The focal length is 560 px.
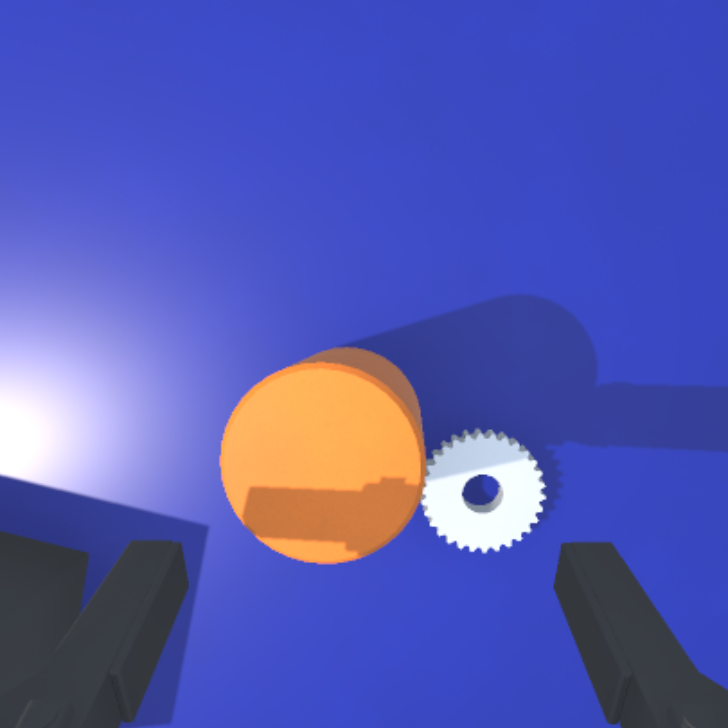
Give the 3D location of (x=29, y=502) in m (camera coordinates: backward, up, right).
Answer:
(-0.218, -0.055, -0.132)

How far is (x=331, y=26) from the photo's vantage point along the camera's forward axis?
0.19 meters

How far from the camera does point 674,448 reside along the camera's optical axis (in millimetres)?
197

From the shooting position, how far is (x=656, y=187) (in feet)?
0.62

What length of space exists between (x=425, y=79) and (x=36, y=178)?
0.465 feet

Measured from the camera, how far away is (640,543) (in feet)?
0.66

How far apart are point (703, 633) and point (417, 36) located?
0.24m

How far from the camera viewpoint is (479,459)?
19.4 cm

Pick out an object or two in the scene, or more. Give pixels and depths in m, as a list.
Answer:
- cylinder [326,457]: 0.142 m
- gear [495,514]: 0.195 m

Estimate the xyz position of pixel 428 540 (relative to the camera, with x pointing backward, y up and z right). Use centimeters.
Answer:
(-20.7, -6.7, 2.5)

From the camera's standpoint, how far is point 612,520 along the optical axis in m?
0.20

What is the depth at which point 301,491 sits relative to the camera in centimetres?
14.3

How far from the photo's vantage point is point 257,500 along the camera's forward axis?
0.14 m

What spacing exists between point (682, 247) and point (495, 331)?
0.225 ft
